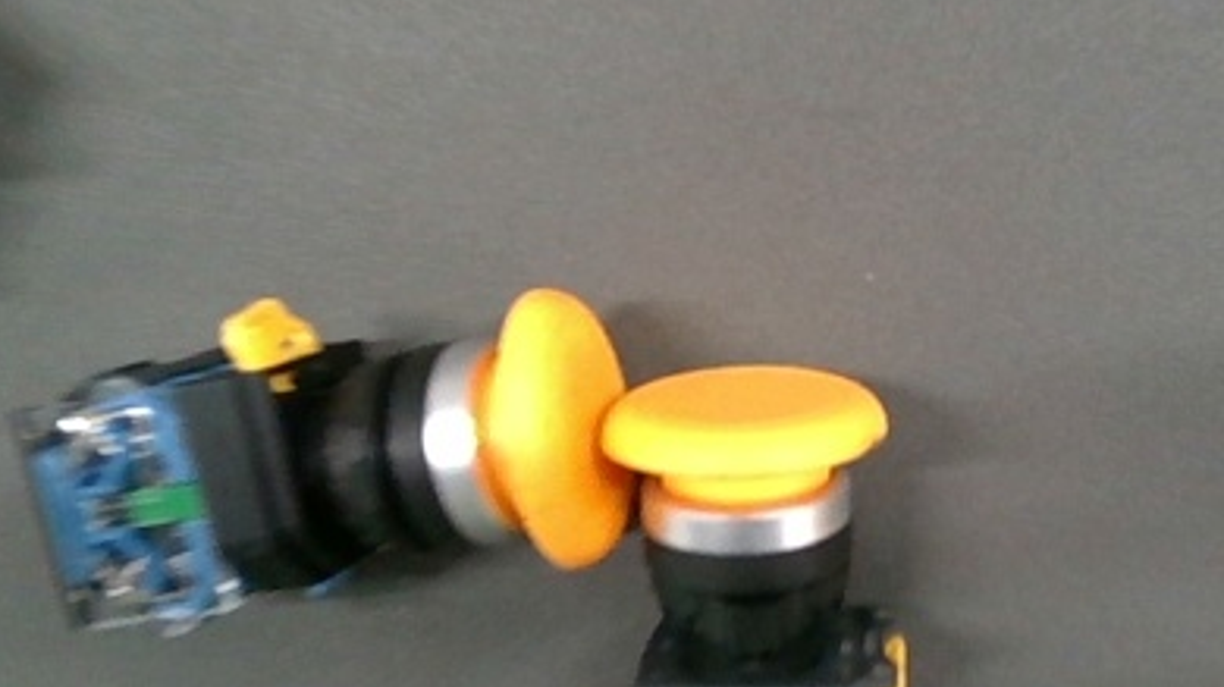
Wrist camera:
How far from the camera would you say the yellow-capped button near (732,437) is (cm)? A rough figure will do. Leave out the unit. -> 16
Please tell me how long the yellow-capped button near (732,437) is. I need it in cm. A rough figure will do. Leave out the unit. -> 4
